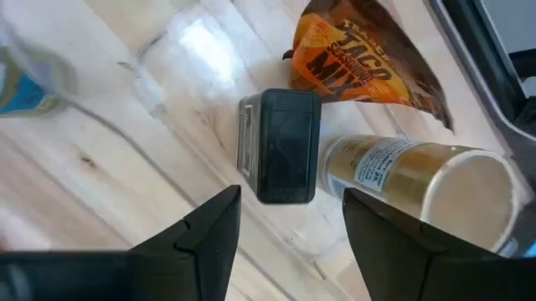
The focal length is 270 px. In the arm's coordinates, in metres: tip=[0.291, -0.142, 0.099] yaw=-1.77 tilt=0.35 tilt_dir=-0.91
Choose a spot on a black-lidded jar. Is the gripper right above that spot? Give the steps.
Black-lidded jar: at (280, 146)
Going straight down, the gripper lands at: (277, 183)
Error right in the image ≈ 0.002 m
Error up in the image ≈ 0.018 m
Image right, in the arm's axes = (cos(yaw), sin(yaw)) = (cos(-1.77), sin(-1.77)) = (-0.198, -0.980)
Image up, in the arm's axes = (-sin(yaw), cos(yaw)) = (0.980, -0.198)
Move = error right × image right + error up × image up = 0.002 × (-0.198, -0.980) + 0.018 × (0.980, -0.198) = (0.017, -0.006) m
Goal = tip + move = (0.291, -0.142) + (0.017, -0.006) = (0.308, -0.148) m
Length of the move = √(0.017² + (-0.006)²) = 0.018 m
Lined up (within 0.02 m)? 0.018 < 0.02, so yes
